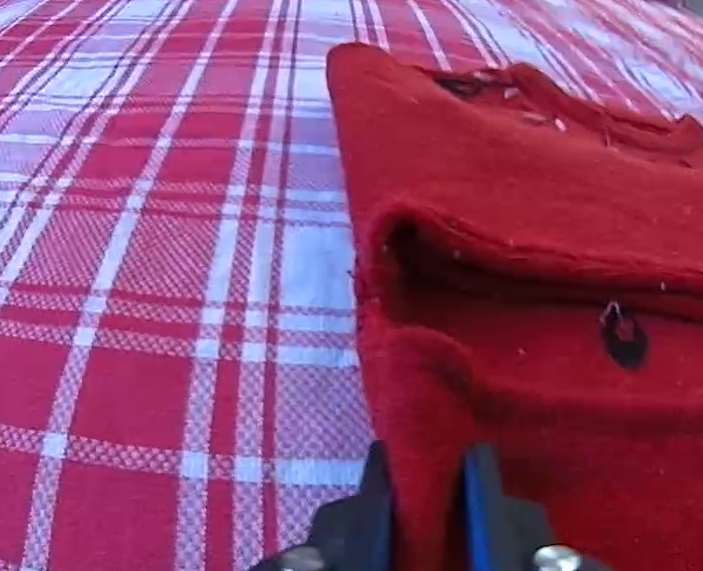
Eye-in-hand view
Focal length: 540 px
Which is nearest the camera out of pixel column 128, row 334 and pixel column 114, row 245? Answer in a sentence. Comparing how far pixel column 128, row 334 and pixel column 114, row 245 are from the camera, the nearer is pixel column 128, row 334.
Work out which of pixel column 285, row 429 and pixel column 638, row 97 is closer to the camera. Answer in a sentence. Depth-wise, of pixel column 285, row 429 and pixel column 638, row 97, the nearer is pixel column 285, row 429.
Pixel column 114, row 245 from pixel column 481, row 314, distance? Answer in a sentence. Measured in 3D, the distance from pixel column 114, row 245 to pixel column 481, row 314 is 0.124 m.
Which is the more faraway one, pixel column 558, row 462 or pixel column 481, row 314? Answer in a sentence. Of the two, pixel column 558, row 462 and pixel column 481, row 314, the farther is pixel column 481, row 314.
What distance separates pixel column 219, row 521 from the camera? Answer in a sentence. From the lens, pixel column 219, row 521 is about 0.112 m away.
